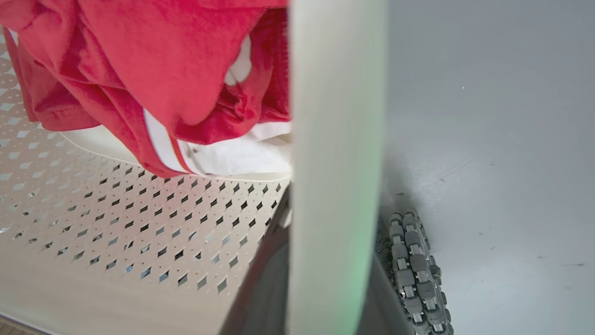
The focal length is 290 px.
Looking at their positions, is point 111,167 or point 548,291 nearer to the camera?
point 111,167

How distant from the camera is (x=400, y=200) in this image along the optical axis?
1.557ft

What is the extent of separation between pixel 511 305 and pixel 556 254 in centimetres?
12.8

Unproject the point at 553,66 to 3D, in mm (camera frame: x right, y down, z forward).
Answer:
(329, -131, 351)

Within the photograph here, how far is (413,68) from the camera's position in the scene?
15.62 inches

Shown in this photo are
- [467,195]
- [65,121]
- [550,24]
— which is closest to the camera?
[65,121]

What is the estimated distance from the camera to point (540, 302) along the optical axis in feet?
1.571

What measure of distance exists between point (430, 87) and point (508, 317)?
45.7 cm

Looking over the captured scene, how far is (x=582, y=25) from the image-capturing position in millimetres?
328

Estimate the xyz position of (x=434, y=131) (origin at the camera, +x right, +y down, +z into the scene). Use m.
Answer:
(0.202, -0.054, 0.420)

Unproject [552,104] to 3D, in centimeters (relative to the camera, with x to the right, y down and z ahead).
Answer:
(34.3, -8.5, 36.8)

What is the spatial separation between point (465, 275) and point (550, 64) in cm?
35.8

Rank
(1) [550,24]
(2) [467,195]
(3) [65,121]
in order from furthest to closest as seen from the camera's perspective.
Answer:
(2) [467,195] → (1) [550,24] → (3) [65,121]

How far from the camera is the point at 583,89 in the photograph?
13.87 inches

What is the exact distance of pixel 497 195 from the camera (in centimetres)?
42.9

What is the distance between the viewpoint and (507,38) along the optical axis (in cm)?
35.4

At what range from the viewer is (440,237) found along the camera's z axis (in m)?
0.481

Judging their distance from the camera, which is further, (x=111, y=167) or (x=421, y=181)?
(x=421, y=181)

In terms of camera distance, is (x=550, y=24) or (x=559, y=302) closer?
(x=550, y=24)

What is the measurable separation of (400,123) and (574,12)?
24.2 centimetres

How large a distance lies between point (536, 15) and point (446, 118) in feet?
0.519

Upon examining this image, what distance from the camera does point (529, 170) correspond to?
1.328 feet

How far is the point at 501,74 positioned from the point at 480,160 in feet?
0.400
